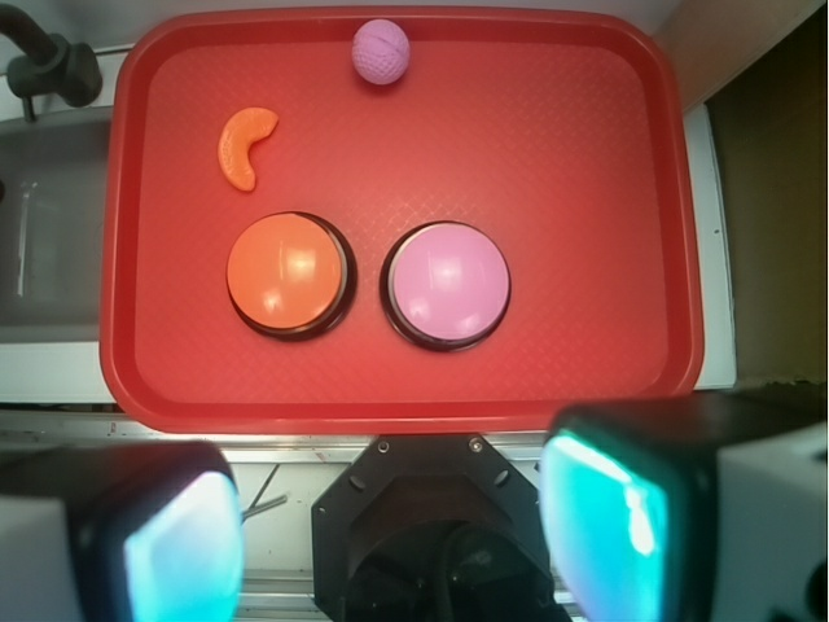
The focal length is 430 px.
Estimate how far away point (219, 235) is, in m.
0.30
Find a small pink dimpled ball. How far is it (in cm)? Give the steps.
Position in the image: (380, 52)
Opposite edges: (351, 52), (409, 52)
Size in pixels = 409 − 351 = 58 px
Real size ≈ 4.0 cm
Distance = focal length × real size ÷ size in pixels = 430 × 4.0 ÷ 58 = 29.7 cm
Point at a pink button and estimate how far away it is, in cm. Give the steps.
Position in the image: (448, 284)
Opposite edges: (381, 286), (511, 286)
Size in pixels = 511 − 381 = 130 px
Real size ≈ 8.6 cm
Distance = focal length × real size ÷ size in pixels = 430 × 8.6 ÷ 130 = 28.4 cm
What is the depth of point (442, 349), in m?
0.29
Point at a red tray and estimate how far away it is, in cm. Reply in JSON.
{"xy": [596, 169], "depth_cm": 30.7}
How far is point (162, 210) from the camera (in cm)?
29.9
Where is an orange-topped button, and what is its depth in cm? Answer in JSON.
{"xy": [286, 275], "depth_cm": 27.6}
